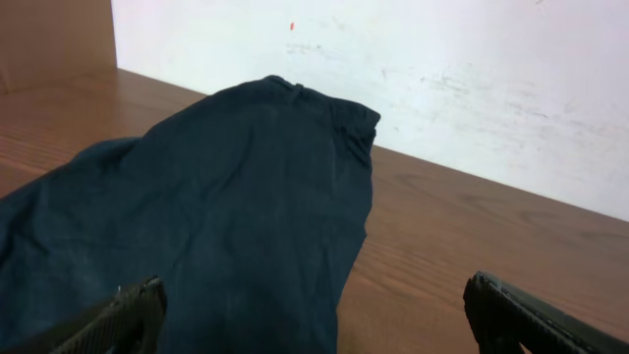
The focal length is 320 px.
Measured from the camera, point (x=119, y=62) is 648 mm away.
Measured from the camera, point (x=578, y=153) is 552 mm away.
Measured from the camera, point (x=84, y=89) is 538 mm away.
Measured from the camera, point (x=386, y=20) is 516 mm away.
